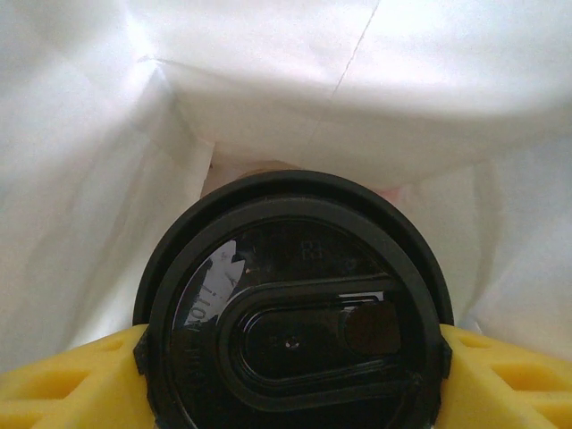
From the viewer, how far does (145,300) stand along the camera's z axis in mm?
92

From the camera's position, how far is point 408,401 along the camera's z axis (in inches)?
3.16

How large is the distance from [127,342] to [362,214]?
0.065 meters

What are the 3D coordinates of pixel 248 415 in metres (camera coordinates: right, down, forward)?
(-0.009, 0.048, 0.083)

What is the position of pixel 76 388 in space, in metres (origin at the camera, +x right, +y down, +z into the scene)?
(-0.038, 0.032, 0.063)

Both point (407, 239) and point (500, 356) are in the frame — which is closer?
point (500, 356)

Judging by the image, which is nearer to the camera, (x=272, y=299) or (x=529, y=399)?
(x=529, y=399)

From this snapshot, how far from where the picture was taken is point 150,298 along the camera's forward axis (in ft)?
0.303

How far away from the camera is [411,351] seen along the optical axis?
8.2 centimetres

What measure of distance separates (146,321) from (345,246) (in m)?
0.056

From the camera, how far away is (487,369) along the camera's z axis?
67mm

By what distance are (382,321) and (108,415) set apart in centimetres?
6.1

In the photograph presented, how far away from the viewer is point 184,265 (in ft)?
0.278

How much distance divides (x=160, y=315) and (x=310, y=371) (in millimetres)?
38

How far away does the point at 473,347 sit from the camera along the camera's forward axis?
0.077 m

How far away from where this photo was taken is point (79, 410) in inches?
2.25
